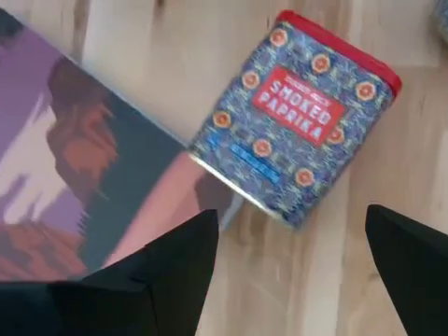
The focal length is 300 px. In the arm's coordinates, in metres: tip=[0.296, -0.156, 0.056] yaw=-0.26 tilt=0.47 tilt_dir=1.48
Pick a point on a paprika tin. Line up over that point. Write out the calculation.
Paprika tin: pixel (296, 119)
Going straight down, the gripper lands at: (291, 221)
Error right in the picture ≈ 0.003 m
Error up in the picture ≈ 0.044 m
Picture right, in the arm's axes = (cos(yaw), sin(yaw)) = (cos(-0.26), sin(-0.26)) = (0.966, -0.257)
Picture up, in the arm's axes = (-sin(yaw), cos(yaw)) = (0.257, 0.966)
Move = error right * picture right + error up * picture up = 0.003 * (0.966, -0.257) + 0.044 * (0.257, 0.966) = (0.014, 0.042) m
New position = tip + move = (0.296, -0.156) + (0.014, 0.042) = (0.310, -0.114) m
Distance to move = sqrt(0.014^2 + 0.042^2) = 0.044 m
Lined up before the move (within 0.02 m)? 0.044 >= 0.02, so no
